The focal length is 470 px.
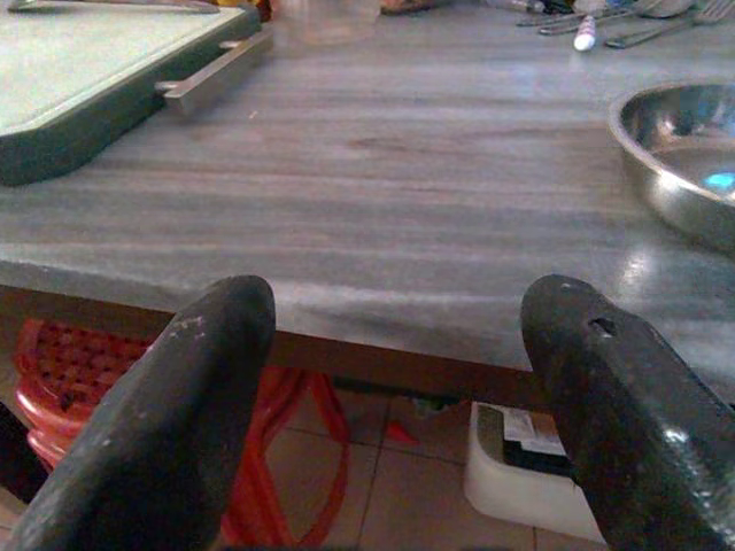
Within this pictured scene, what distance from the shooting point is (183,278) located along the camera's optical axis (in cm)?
15.1

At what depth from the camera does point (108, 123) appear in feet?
0.753

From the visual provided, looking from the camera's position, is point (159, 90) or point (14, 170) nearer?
point (14, 170)

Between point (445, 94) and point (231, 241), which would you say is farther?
point (445, 94)

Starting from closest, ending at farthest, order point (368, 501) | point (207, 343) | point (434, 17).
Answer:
point (207, 343), point (434, 17), point (368, 501)

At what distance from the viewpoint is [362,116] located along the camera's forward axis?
0.824 ft

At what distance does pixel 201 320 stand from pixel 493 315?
87 millimetres

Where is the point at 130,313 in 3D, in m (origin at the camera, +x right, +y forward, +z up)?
(-0.081, 0.157, -0.012)

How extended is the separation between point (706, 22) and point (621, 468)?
0.485 metres

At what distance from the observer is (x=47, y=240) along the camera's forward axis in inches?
6.62

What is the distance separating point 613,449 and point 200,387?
0.058 meters

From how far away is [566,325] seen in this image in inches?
3.16

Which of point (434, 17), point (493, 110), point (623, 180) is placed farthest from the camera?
point (434, 17)

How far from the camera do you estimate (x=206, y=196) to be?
0.190m

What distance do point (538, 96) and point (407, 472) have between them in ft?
2.317

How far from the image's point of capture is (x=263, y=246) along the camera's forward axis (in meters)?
0.162

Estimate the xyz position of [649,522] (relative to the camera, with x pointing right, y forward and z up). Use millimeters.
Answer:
(36, 59, -31)

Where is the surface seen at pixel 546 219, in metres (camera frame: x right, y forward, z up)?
(0.064, 0.172, 0.021)

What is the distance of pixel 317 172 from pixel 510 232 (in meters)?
0.087

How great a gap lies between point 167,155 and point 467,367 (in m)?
0.172

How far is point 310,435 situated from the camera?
832mm

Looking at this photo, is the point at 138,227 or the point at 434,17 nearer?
the point at 138,227

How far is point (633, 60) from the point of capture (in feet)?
1.077
